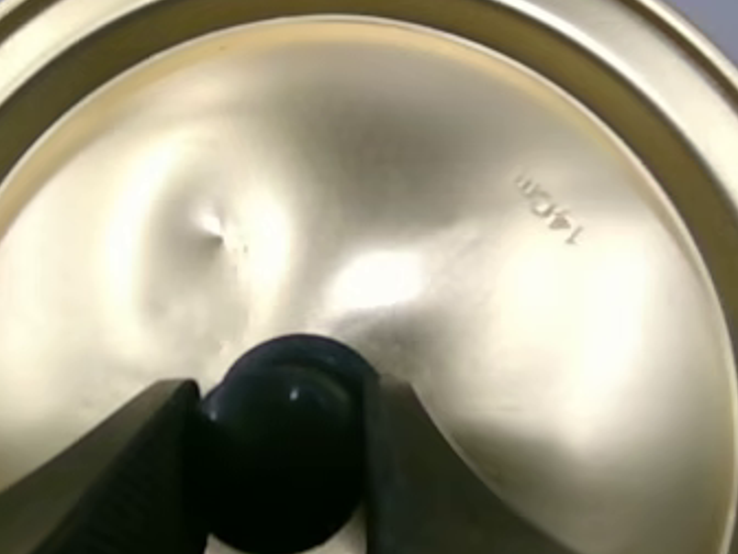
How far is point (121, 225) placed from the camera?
0.503ft

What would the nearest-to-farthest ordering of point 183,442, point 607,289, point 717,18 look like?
point 183,442 → point 607,289 → point 717,18

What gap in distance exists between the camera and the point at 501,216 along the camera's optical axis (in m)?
0.147

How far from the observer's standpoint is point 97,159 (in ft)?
0.507

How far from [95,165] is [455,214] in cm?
6.6

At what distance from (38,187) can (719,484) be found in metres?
0.128

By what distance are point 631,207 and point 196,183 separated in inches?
3.00

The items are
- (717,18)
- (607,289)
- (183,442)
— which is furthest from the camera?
(717,18)

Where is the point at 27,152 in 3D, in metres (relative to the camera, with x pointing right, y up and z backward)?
(-0.063, 0.023, -0.155)

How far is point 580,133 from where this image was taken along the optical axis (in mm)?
148

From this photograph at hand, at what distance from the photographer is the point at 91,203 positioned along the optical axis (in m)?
0.154

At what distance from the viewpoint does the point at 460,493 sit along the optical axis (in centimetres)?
8.4

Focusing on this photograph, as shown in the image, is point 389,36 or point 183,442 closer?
point 183,442

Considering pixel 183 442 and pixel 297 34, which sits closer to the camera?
pixel 183 442

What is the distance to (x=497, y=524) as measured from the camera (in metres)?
0.077

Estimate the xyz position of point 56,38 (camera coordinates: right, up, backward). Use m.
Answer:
(-0.056, 0.042, -0.149)

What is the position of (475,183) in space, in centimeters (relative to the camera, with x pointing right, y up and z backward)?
(1.9, 1.6, -14.8)

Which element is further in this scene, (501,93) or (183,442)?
(501,93)

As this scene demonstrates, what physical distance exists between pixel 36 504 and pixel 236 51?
0.094 metres

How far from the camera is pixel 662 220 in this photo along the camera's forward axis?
14.4 cm

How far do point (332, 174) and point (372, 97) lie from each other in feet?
0.051

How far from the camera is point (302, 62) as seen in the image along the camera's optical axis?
153 mm
